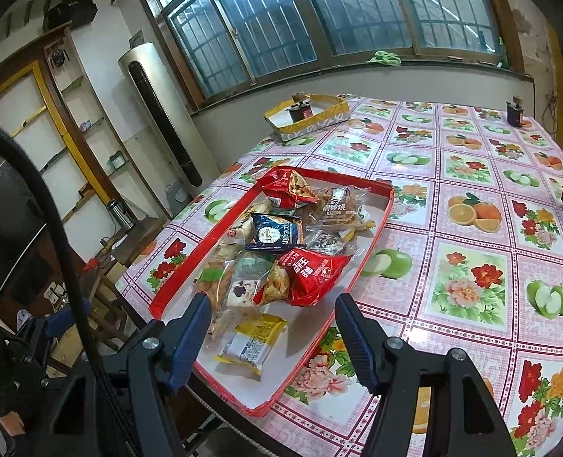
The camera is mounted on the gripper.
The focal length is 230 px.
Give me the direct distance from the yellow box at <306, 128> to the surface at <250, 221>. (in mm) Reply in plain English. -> Between the yellow box at <306, 128> and the surface at <250, 221>, the distance is 307 mm.
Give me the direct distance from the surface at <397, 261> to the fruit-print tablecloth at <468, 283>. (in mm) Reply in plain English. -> Between the surface at <397, 261> and the fruit-print tablecloth at <468, 283>, the distance is 87 mm.
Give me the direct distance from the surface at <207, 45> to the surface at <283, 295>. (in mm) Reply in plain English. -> Between the surface at <207, 45> and the surface at <283, 295>, the distance is 2233 mm.
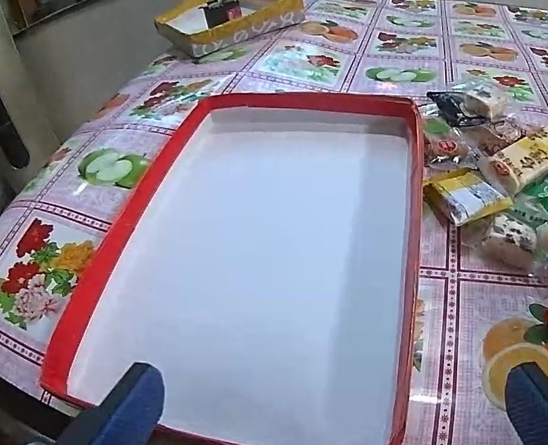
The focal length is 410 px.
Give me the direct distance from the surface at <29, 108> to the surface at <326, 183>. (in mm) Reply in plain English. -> Between the surface at <29, 108> and the surface at <326, 183>, the distance is 1904 mm.
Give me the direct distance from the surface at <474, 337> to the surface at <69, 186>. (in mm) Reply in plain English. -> Between the surface at <474, 337> and the surface at <69, 186>, the distance is 394 mm.
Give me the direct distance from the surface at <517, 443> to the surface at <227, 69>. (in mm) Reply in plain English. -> Between the surface at <517, 443> and the surface at <227, 69>, the distance is 493 mm.
